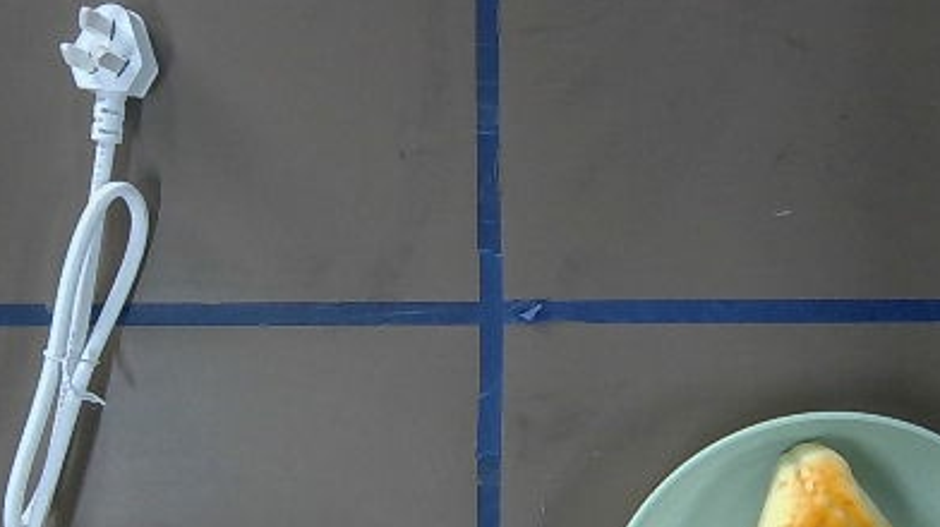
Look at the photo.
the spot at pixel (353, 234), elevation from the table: 0.0 cm
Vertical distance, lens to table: 47.2 cm
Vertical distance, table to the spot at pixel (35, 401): 1.6 cm
